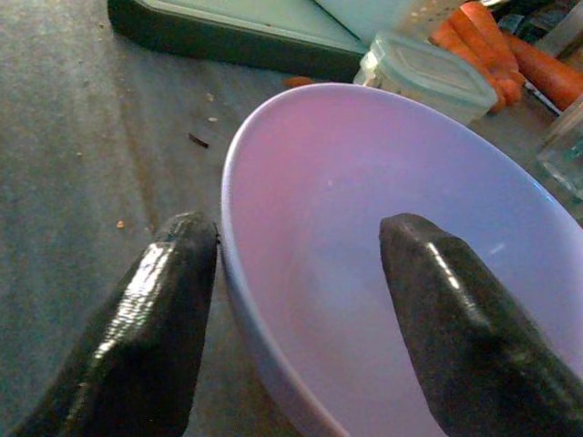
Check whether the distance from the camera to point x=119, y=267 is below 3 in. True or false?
False.
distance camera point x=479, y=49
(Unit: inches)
The depth is 14.6 in.
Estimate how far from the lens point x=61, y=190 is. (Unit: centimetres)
Point x=61, y=190 sits about 13.3 cm away.
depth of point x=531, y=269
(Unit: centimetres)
The camera is 15.9 cm from point x=531, y=269.
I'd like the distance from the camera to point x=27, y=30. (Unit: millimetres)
That's 180 mm.
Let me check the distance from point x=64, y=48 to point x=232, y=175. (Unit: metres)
Around 0.138 m, point to point.
